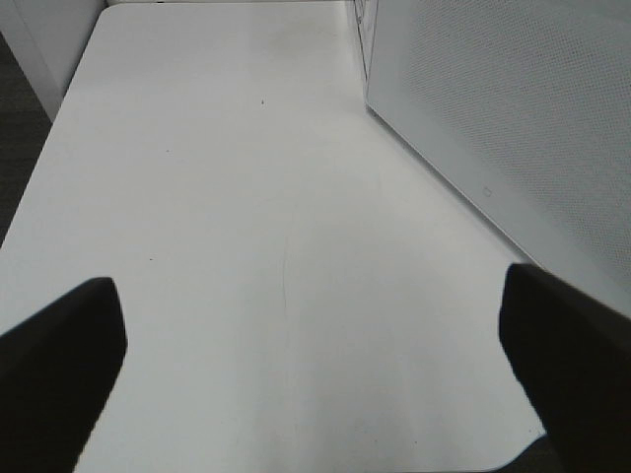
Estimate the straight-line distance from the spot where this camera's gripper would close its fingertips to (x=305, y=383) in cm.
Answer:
26.4

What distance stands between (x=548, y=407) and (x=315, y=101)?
0.502 metres

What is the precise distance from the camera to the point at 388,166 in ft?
1.661

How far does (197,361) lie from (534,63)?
0.323 m

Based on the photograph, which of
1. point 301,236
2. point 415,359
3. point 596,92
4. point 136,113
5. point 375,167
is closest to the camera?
point 596,92

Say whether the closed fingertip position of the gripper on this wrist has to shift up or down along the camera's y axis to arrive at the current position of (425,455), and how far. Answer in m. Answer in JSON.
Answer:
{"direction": "down", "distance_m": 0.134}

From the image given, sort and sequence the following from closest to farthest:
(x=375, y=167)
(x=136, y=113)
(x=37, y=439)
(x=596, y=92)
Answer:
1. (x=37, y=439)
2. (x=596, y=92)
3. (x=375, y=167)
4. (x=136, y=113)

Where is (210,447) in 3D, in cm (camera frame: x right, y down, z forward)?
(-7.1, 16.1, 34.0)

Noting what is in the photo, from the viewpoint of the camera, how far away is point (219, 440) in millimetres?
343

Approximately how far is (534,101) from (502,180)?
8.2 cm

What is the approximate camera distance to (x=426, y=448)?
1.117 feet

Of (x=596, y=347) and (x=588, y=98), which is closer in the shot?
(x=596, y=347)

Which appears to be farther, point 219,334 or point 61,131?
point 61,131

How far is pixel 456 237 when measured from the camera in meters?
0.449

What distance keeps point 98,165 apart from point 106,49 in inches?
8.50

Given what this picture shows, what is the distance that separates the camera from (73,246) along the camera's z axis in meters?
0.446

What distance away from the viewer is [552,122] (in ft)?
1.095

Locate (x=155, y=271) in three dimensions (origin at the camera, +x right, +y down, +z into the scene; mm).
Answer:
(-139, 50, 429)

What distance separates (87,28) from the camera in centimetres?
65.9

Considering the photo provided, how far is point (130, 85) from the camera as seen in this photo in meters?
0.596

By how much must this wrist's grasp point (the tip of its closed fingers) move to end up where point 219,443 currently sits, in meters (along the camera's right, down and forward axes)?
(-0.066, 0.128, 0.221)

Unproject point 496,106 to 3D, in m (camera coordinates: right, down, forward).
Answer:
(0.139, -0.082, 0.373)

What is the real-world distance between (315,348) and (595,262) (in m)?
0.216

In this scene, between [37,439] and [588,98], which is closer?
[37,439]

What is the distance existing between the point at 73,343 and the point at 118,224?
1.272 feet

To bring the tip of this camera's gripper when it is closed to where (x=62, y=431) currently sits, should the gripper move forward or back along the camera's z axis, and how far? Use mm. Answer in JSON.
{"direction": "back", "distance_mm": 25}

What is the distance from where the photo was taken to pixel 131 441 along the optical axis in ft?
1.123
